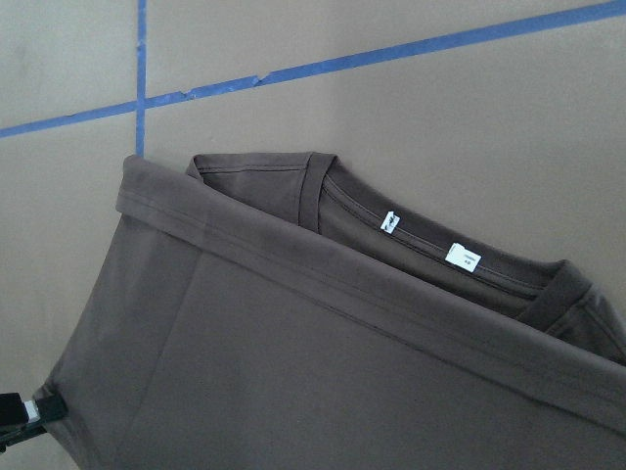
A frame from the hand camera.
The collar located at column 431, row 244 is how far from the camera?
30.5 centimeters
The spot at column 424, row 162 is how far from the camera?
31.2 centimeters
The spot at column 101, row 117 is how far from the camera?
43.8 centimeters
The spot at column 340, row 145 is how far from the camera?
33.7 centimeters
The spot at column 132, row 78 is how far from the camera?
42.6 centimeters
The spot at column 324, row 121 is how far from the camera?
34.3 centimeters
